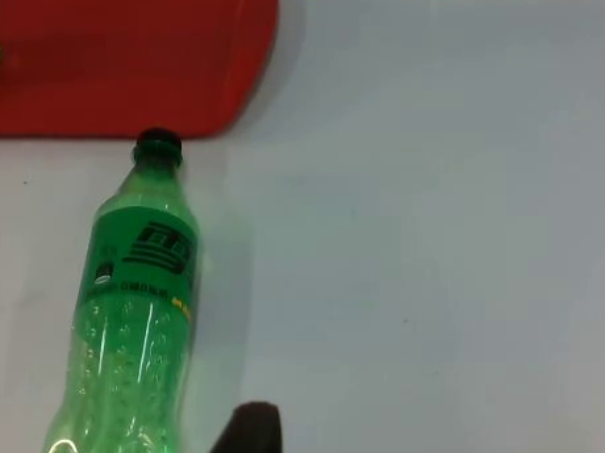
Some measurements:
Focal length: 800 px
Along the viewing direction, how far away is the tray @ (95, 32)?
I'd say 65.4 cm.
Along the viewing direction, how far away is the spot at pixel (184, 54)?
I'd say 63.2 cm.
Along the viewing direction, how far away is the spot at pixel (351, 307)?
I'd say 47.4 cm.
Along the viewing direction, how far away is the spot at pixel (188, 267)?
I'd say 44.9 cm.
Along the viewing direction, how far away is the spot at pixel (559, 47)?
I'd say 62.6 cm.
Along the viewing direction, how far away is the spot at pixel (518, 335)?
I'd say 45.7 cm.
